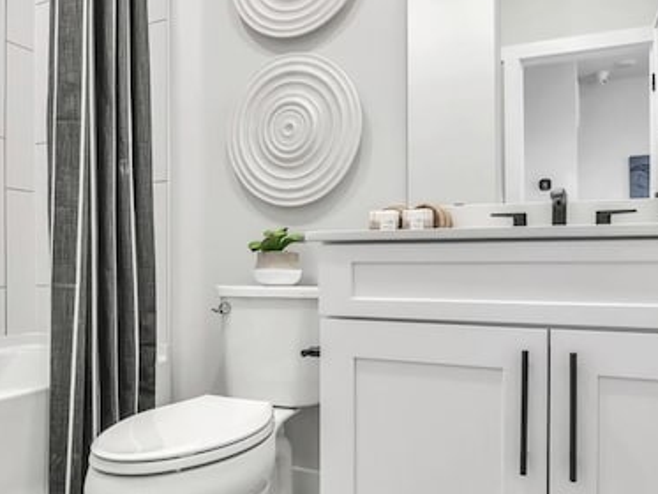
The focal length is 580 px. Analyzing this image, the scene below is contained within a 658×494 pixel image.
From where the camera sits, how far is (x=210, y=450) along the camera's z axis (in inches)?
49.1

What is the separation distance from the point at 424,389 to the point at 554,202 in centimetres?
66

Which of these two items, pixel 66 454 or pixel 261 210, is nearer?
pixel 66 454

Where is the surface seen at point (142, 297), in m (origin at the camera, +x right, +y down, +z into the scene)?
(-0.58, 0.16, 1.85)

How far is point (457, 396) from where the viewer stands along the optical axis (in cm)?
109

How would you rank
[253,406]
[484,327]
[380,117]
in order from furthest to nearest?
[380,117] → [253,406] → [484,327]

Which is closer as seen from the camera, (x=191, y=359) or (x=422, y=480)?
(x=422, y=480)

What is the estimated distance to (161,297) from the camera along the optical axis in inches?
83.7

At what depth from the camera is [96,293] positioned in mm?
1732

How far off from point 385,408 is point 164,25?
165 cm

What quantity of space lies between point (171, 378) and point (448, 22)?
1.51m

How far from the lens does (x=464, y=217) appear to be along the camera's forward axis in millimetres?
1661

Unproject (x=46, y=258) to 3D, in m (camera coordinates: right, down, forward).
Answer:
(-1.14, 0.05, 2.43)

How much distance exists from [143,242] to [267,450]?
81 cm

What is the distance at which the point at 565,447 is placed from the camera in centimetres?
99

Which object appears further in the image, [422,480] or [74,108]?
[74,108]

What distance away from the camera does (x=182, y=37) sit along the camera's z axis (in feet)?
7.09

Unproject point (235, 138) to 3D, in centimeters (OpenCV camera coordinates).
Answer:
(-32, -38, 207)

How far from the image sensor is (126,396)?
5.92 feet

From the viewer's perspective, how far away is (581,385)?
38.9 inches

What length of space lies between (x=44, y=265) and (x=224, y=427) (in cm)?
143

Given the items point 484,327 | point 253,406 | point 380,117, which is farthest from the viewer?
point 380,117

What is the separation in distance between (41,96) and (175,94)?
66cm
